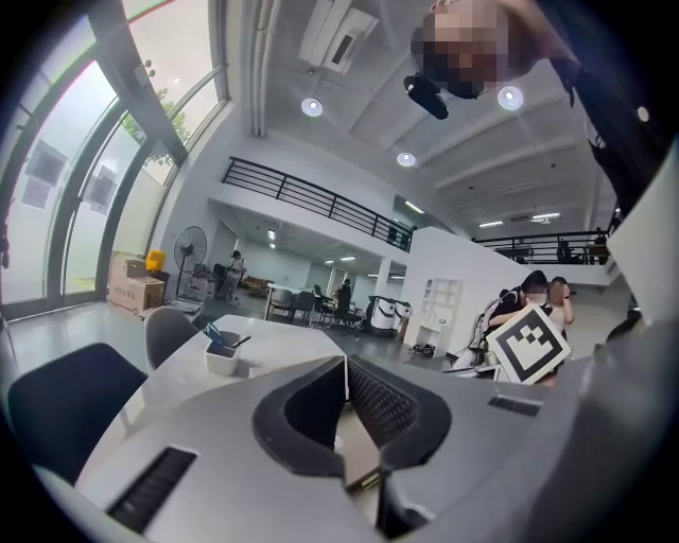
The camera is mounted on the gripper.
please estimate depth for the spot at 382,345
Give it in centimetres.
334 cm
please estimate depth for the spot at 406,130
Give it in centimetres.
362 cm
please estimate depth for the spot at 246,241
Give it in centimetres.
601 cm
